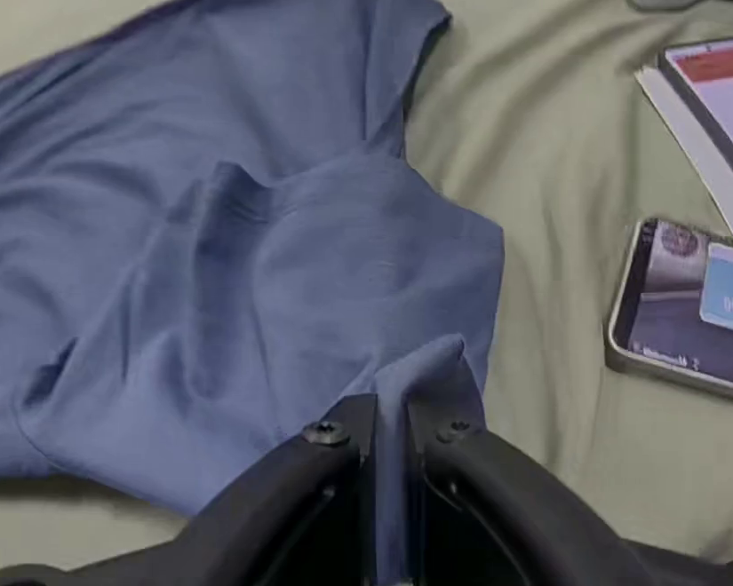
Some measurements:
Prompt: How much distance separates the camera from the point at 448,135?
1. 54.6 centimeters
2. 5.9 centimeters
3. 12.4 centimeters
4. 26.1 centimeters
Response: 4. 26.1 centimeters

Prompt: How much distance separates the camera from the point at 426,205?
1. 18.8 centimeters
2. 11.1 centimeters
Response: 1. 18.8 centimeters

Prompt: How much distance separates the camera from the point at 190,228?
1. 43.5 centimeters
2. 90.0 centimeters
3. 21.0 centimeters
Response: 3. 21.0 centimeters

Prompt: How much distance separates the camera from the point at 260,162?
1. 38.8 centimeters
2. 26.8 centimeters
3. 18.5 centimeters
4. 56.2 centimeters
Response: 2. 26.8 centimeters

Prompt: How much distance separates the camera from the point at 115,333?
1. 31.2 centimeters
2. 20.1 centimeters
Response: 2. 20.1 centimeters

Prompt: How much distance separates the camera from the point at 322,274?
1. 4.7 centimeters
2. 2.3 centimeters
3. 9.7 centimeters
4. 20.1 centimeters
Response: 4. 20.1 centimeters

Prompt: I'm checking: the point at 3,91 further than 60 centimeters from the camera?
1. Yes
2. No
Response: 2. No

